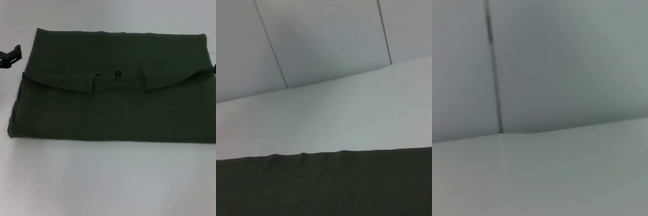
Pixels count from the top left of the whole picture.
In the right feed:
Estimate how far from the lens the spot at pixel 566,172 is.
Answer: About 0.688 m.
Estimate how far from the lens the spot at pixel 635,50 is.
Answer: About 0.868 m.
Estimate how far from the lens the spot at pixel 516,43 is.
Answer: About 0.828 m.
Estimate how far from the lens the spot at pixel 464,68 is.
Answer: About 0.826 m.
